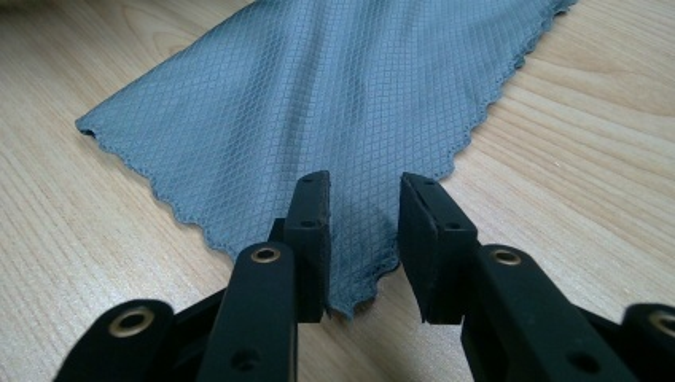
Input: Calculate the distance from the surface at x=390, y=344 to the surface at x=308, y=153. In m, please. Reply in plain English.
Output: About 0.070m.
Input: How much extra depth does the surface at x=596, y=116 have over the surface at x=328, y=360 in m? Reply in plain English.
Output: 0.044m, approximately.
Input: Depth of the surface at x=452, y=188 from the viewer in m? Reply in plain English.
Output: 0.122m, roughly.
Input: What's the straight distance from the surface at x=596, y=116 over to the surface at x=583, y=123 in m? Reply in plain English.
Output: approx 0.007m
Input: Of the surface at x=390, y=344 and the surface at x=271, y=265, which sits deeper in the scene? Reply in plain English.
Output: It would be the surface at x=390, y=344.
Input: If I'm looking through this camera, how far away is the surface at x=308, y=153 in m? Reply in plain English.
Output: Maybe 0.127m.
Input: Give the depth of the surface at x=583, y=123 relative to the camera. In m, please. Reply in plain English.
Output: About 0.137m from the camera.
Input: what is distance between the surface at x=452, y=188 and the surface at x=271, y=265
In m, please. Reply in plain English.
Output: About 0.079m apart.
